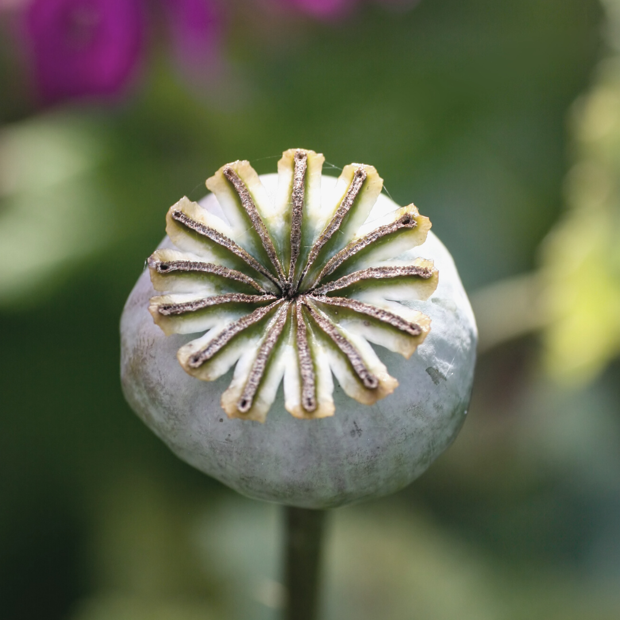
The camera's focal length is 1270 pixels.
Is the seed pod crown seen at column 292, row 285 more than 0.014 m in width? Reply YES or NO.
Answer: YES
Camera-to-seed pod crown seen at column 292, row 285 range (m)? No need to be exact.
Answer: 0.13 m
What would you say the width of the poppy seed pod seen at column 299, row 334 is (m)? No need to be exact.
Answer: 0.04 m
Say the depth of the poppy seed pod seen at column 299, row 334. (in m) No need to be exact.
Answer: 0.13 m
